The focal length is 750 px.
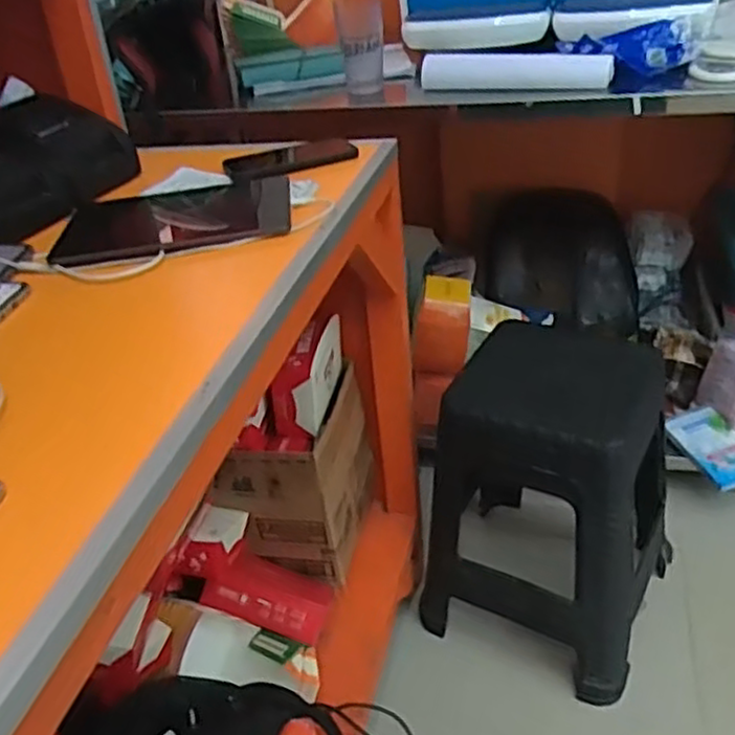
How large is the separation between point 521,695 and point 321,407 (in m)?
0.589

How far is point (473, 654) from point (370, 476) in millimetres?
353

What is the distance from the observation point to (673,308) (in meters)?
1.715

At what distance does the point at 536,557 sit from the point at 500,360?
1.774ft

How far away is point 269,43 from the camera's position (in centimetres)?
156.2

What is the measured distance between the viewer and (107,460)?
0.713 m

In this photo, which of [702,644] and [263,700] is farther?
[702,644]

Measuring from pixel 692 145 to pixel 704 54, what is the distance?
734mm

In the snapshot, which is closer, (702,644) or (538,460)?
(538,460)

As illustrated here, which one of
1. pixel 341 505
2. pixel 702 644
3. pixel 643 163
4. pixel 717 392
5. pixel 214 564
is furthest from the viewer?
pixel 643 163

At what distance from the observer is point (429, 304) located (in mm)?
1436

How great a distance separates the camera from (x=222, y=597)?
3.384ft

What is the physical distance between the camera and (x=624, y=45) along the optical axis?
124.3 centimetres

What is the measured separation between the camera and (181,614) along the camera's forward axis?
3.269 feet

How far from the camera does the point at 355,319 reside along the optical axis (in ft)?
3.835

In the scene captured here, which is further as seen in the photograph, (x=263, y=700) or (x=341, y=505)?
(x=341, y=505)

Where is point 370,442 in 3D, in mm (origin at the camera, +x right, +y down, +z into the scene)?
(4, 126, 1254)

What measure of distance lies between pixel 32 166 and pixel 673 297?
4.705 feet

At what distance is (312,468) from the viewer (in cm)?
102.8

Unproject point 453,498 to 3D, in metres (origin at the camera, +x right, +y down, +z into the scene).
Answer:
(0.138, 0.211, 1.196)

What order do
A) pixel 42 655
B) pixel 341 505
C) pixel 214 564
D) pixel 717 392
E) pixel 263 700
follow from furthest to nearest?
pixel 717 392 → pixel 341 505 → pixel 214 564 → pixel 263 700 → pixel 42 655

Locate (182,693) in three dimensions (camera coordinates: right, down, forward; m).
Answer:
(-0.216, 0.382, 0.874)

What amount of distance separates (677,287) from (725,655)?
0.875 m
